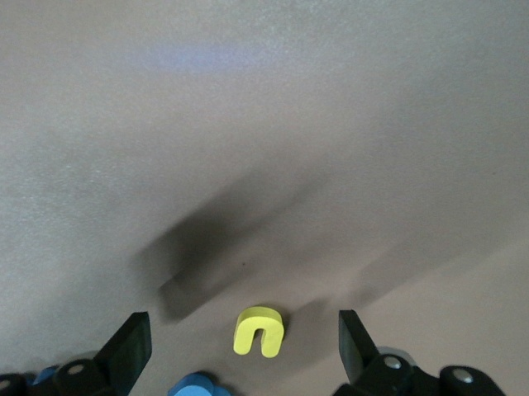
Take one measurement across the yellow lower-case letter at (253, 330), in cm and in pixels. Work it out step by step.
Physical size ≈ 2.4 cm
Endpoints: (235, 328), (283, 334)
Size in the image = √((283 - 235)² + (334 - 328)²) = 48 px
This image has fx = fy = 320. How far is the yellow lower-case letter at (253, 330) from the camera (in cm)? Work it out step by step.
Distance = focal length × physical size / size in the image = 320 × 2.4 / 48 = 16.0 cm
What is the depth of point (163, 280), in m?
0.152
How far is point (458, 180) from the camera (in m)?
0.149
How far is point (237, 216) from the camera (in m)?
0.145
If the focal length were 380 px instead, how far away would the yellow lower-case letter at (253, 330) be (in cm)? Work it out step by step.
Distance = focal length × physical size / size in the image = 380 × 2.4 / 48 = 19.0 cm
